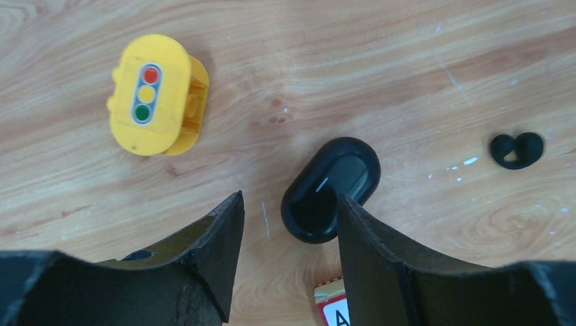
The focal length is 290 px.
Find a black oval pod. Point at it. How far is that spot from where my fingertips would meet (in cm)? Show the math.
Where the fingertips would meet: pixel (290, 200), depth ≈ 14.9 cm
Black oval pod: pixel (341, 171), depth ≈ 16.0 cm
Forward = object depth - fingertip depth = 16.0 - 14.9 = 1.1 cm
Right of the fingertips ≈ 2.7 cm
Down from the fingertips ≈ -1.4 cm
Total distance = √(forward² + right² + down²) = √(1.1² + 2.7² + (-1.4)²) = 3.2 cm
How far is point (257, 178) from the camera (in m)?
0.183
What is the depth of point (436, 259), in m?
0.074
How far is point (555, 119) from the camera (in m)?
0.178
